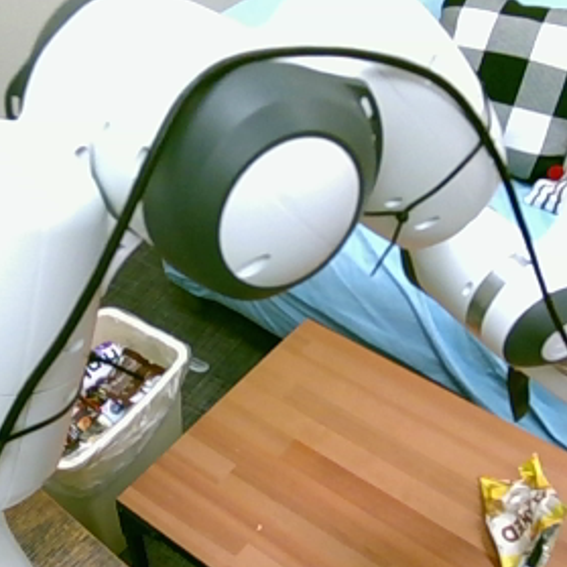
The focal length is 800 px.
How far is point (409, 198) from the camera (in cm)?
47.1
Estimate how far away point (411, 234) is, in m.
0.50
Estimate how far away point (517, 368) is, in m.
0.88
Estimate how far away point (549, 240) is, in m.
0.65
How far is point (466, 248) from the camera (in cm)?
68.1
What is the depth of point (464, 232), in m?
0.69
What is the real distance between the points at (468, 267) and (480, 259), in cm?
1.2
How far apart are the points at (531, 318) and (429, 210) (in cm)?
20.3
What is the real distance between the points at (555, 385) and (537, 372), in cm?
2.4
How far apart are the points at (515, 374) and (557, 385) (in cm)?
7.3
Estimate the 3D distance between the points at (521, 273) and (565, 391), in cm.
21.9
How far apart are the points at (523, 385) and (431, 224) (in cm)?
44.8
